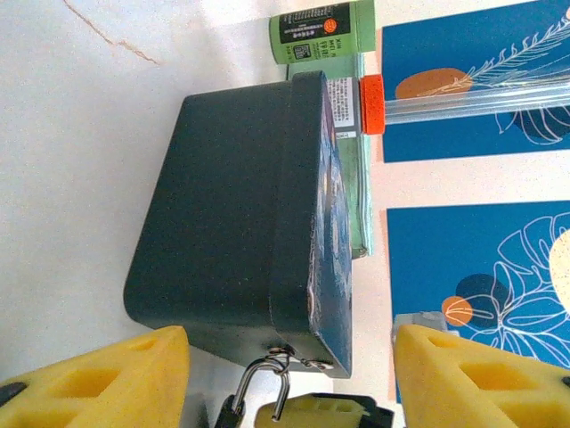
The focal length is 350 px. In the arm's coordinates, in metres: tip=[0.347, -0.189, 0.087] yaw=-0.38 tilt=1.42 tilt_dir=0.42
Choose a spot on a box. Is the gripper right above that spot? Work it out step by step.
Box: pixel (240, 205)
Where the gripper would land: (67, 344)
Offset right in the image ≈ 0.027 m
Offset up in the image ≈ 0.052 m
Image right, in the arm's axes = (cos(yaw), sin(yaw)) = (cos(-0.38), sin(-0.38)) = (0.929, -0.371)
Image up, in the arm's axes = (-sin(yaw), cos(yaw)) = (0.371, 0.929)
Move = offset right · image right + offset up · image up = 0.027 · (0.929, -0.371) + 0.052 · (0.371, 0.929) = (0.044, 0.038) m
New position = tip + move = (0.347, -0.189) + (0.044, 0.038) = (0.391, -0.151) m
Distance to move = √(0.044² + 0.038²) = 0.058 m
Lined up (within 0.02 m)? 0.058 ≥ 0.02, so no
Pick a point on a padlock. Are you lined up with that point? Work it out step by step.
Padlock: pixel (233, 411)
Where the gripper would land: (67, 344)
Offset right in the image ≈ 0.094 m
Offset up in the image ≈ -0.035 m
Image right, in the arm's axes = (cos(yaw), sin(yaw)) = (cos(-0.38), sin(-0.38)) = (0.929, -0.371)
Image up, in the arm's axes = (-sin(yaw), cos(yaw)) = (0.371, 0.929)
Move = offset right · image right + offset up · image up = 0.094 · (0.929, -0.371) + (-0.035) · (0.371, 0.929) = (0.074, -0.067) m
New position = tip + move = (0.347, -0.189) + (0.074, -0.067) = (0.421, -0.256) m
Distance to move = √(0.074² + (-0.067)²) = 0.100 m
Lined up (within 0.02 m)? 0.100 ≥ 0.02, so no
